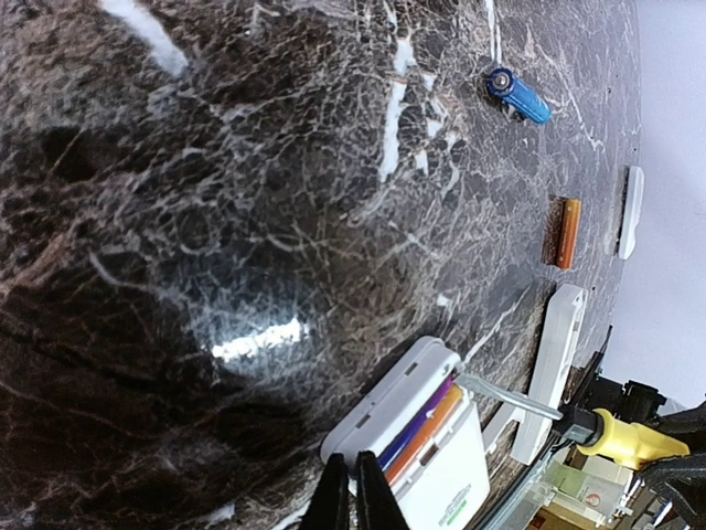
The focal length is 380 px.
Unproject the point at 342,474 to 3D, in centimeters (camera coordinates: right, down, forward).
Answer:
(0.0, 4.8, 7.9)

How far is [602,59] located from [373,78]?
11.42 inches

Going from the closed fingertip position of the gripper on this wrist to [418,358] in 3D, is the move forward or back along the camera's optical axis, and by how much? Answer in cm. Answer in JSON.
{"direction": "forward", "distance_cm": 2.1}

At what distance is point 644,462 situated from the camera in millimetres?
109

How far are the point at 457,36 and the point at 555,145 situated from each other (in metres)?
0.11

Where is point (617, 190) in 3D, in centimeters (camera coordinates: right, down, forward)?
(31.5, -8.7, 35.2)

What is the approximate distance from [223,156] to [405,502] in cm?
12.0

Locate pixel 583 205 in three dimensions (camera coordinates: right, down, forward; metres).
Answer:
(0.175, -0.044, 0.236)

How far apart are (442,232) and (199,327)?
0.08 metres

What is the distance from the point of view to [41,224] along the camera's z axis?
0.04 meters

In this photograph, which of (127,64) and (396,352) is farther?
(396,352)

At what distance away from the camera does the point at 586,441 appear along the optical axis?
0.11 meters

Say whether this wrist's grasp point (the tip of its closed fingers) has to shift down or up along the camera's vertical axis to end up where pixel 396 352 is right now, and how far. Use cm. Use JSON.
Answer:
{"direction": "up", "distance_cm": 2.8}

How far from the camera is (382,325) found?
0.10 metres

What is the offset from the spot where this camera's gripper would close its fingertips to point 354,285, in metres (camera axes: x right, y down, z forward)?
(0.000, -0.049, 0.001)

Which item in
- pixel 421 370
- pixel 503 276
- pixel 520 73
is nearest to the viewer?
pixel 421 370

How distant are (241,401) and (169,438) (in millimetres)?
18

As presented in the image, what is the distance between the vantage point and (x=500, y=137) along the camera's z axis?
5.01 inches

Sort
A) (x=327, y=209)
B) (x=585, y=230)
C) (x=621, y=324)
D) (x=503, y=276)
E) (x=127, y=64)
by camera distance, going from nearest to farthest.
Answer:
(x=127, y=64), (x=327, y=209), (x=503, y=276), (x=585, y=230), (x=621, y=324)

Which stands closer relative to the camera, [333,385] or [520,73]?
[333,385]

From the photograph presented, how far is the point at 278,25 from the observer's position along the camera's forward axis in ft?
0.20

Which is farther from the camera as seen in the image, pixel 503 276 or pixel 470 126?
pixel 503 276

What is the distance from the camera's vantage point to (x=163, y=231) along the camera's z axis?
0.06m

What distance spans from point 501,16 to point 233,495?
0.18 m

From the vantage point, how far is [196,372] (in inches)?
2.73

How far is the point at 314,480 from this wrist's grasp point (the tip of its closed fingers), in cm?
1.9

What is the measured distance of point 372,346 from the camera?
4.11 inches
